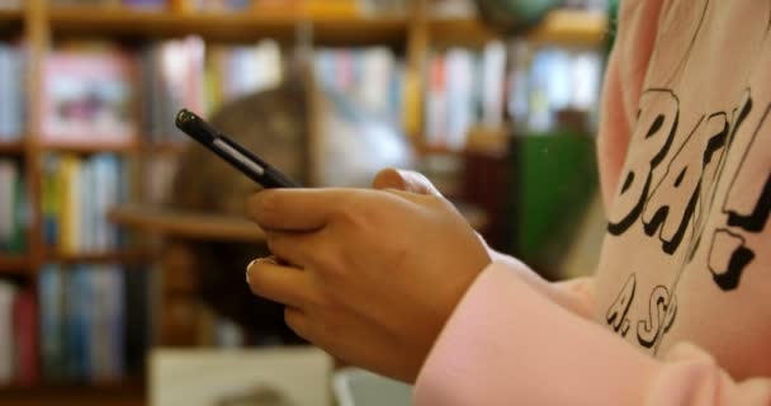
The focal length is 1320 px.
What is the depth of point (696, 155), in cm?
132.3
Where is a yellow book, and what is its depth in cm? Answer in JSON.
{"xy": [70, 203], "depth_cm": 284.0}
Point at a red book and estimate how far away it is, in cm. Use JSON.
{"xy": [25, 338], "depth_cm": 281.6}
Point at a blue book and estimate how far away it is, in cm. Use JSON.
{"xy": [79, 322], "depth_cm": 286.5}
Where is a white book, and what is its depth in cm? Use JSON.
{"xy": [116, 321], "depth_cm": 288.8}
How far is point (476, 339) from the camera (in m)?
1.255
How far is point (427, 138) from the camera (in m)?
2.847
